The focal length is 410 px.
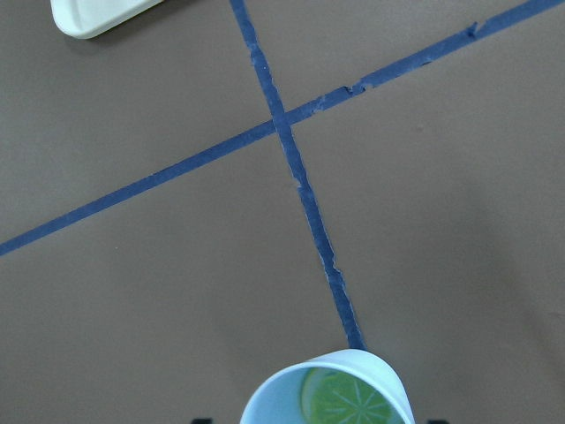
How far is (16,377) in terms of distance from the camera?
320mm

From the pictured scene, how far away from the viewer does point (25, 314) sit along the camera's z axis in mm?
325

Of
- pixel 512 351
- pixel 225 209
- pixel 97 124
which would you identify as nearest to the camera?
pixel 512 351

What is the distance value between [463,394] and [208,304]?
6.45 inches

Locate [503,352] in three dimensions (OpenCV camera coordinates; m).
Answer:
(0.120, 0.077, 0.222)

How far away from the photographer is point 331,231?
25.8 centimetres

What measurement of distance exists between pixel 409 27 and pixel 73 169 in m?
0.271

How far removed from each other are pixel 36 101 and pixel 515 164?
0.370 metres

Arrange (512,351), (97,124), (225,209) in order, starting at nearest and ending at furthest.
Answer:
(512,351)
(225,209)
(97,124)

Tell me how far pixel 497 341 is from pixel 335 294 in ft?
0.301

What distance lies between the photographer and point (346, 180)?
25.9 cm

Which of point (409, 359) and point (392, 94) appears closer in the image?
point (409, 359)

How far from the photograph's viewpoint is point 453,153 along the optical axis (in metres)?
0.242

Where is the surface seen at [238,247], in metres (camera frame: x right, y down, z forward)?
(-0.030, 0.025, 0.276)

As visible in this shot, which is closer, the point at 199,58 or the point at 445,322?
the point at 445,322

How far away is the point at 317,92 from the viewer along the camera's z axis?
0.893ft

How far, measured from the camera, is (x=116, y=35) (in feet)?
1.084

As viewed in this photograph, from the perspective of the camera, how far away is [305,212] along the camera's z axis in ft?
0.869

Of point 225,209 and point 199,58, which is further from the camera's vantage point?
point 199,58

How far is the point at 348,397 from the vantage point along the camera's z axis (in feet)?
0.779

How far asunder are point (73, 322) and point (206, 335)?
113 millimetres

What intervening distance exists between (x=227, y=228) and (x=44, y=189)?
0.555 ft

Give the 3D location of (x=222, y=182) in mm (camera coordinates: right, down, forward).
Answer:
(-42, -20, 285)
